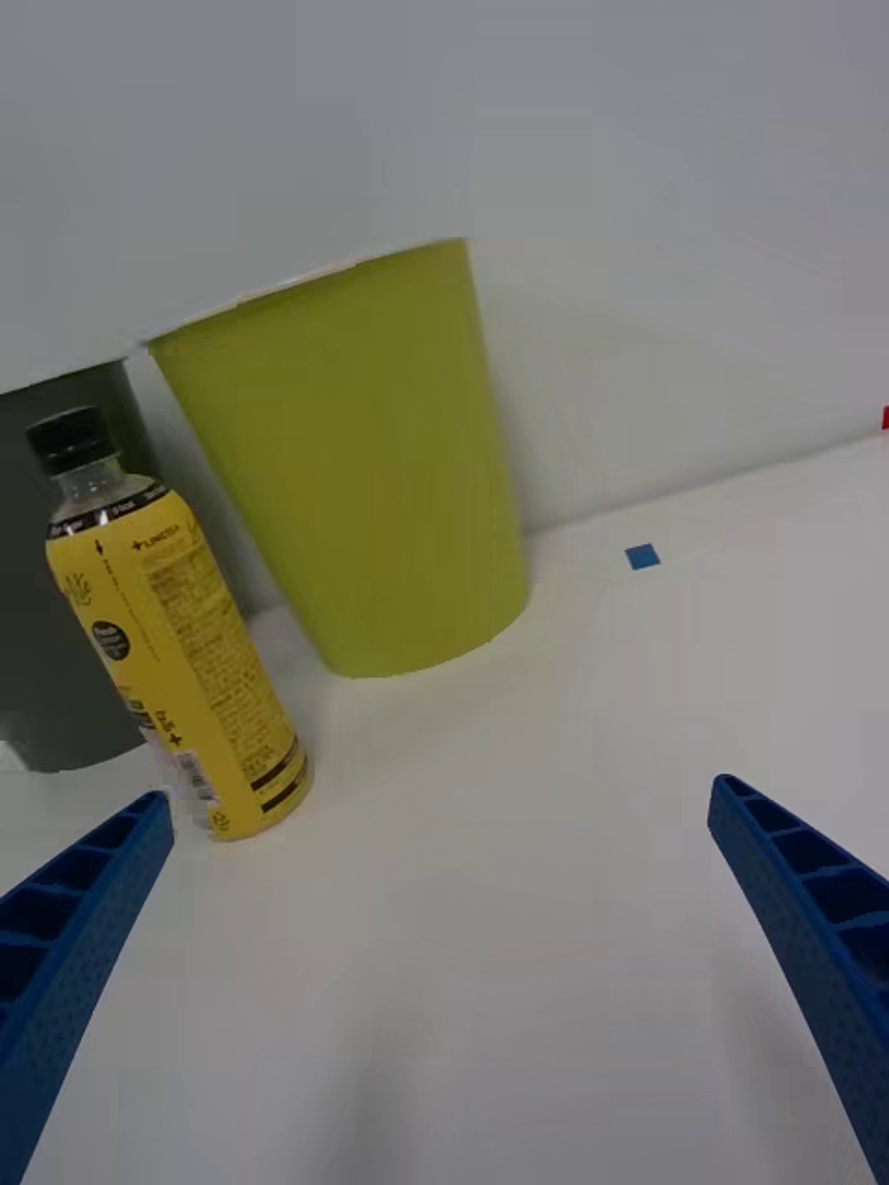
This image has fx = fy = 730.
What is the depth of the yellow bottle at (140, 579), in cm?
32.2
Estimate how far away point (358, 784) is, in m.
0.363
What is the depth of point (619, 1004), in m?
0.220
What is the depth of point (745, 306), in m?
0.525
